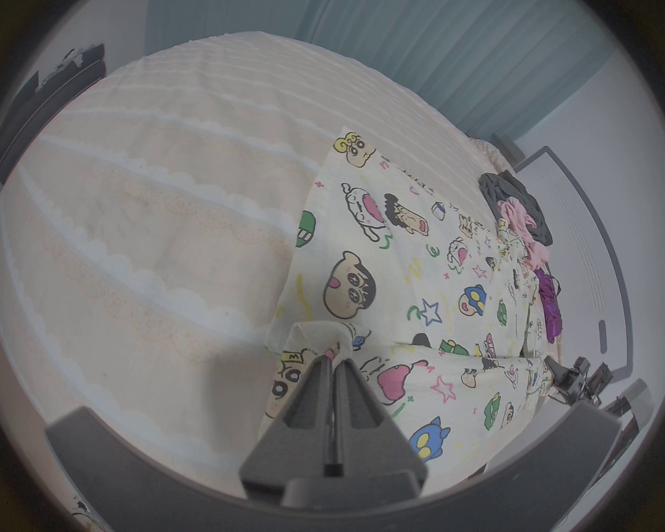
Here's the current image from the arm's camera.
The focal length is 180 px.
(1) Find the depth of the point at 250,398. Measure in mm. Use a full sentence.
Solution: From the lens, the point at 250,398 is about 79 mm away.
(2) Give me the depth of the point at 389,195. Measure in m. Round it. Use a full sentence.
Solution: The point at 389,195 has a depth from the camera of 0.19 m.
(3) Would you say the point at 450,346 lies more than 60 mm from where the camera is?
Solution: Yes.
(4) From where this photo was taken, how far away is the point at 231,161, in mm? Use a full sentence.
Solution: Seen from the camera, the point at 231,161 lies at a depth of 129 mm.
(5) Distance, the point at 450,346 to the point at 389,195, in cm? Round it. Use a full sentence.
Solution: The direct distance between the point at 450,346 and the point at 389,195 works out to 17 cm.
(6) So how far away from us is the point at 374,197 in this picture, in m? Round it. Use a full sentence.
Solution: The estimated depth of the point at 374,197 from the camera is 0.17 m.
